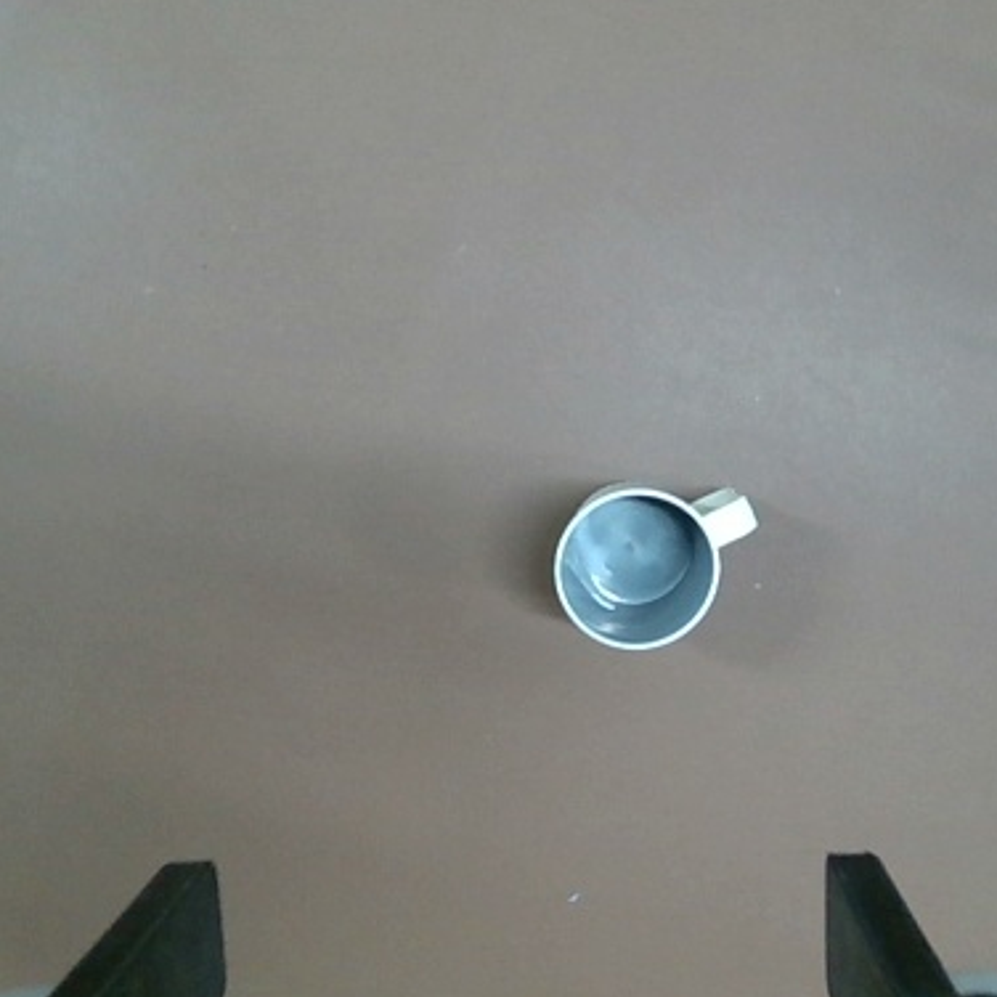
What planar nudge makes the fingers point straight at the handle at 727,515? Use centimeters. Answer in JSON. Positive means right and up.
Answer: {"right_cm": 8.6, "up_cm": 0.6}
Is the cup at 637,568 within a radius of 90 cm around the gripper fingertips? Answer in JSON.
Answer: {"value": true}
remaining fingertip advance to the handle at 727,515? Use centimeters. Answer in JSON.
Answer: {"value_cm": 39.2}
